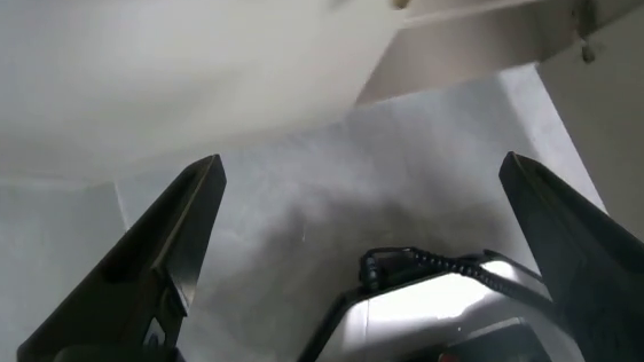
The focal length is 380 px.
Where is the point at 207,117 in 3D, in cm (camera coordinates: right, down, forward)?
(-11.6, -6.5, 38.6)

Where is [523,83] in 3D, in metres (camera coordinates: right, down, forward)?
(0.440, -0.214, 0.796)

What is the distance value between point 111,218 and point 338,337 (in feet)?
1.493

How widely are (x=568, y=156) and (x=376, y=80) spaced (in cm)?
48.4

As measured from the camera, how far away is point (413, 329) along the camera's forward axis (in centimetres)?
51.4

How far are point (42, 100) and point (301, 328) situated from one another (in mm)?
632

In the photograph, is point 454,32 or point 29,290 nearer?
point 29,290

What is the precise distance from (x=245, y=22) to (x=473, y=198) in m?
0.677

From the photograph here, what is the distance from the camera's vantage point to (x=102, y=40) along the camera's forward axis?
18.6cm

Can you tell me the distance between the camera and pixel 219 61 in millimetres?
252

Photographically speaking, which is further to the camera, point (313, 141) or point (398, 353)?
point (313, 141)

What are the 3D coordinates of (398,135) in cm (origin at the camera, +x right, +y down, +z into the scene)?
(15.8, -9.4, 77.1)

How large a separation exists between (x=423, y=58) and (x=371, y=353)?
0.488 meters

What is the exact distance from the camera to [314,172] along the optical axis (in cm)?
75.2

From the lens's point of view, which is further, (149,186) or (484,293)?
(149,186)

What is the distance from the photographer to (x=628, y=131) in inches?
21.77

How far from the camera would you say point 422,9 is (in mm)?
356

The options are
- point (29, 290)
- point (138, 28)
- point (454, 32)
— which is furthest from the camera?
point (454, 32)

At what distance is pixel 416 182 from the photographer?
30.14 inches

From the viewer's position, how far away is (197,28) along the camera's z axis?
0.201 m

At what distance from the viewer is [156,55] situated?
0.218 metres

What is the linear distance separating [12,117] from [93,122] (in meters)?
0.056

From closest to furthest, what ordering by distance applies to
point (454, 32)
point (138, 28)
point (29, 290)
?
point (138, 28) < point (29, 290) < point (454, 32)
